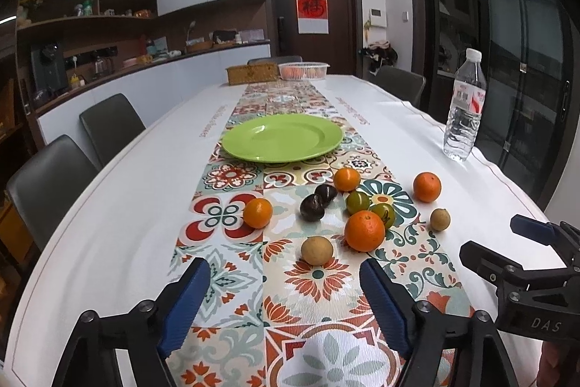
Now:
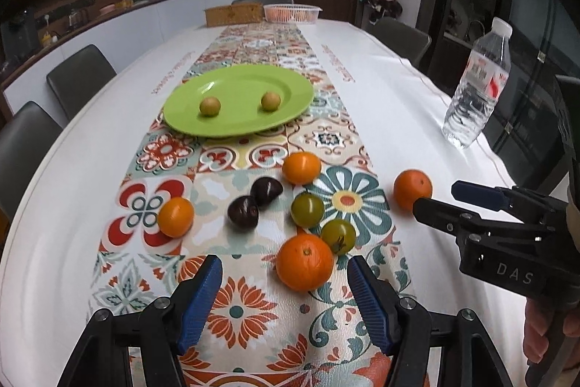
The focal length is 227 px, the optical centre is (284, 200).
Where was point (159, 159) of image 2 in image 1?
[227, 180]
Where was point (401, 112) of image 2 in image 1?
[409, 142]
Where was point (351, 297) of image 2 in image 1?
[400, 256]
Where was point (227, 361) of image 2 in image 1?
[315, 313]
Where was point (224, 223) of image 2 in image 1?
[296, 218]
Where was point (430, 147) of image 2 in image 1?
[435, 163]
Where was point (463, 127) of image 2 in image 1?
[458, 143]
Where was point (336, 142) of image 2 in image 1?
[365, 165]
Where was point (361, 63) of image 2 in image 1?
[371, 109]
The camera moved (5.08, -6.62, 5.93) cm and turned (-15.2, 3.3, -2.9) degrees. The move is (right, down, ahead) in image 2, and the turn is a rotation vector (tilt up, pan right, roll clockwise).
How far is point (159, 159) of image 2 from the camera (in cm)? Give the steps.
Match in image 1: (227, 180)
Lens distortion: too large to triangulate
Estimated depth ~ 23.7 cm
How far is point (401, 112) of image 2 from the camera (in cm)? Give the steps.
Match in image 1: (409, 142)
Lens distortion: too large to triangulate
Estimated depth ~ 31.5 cm
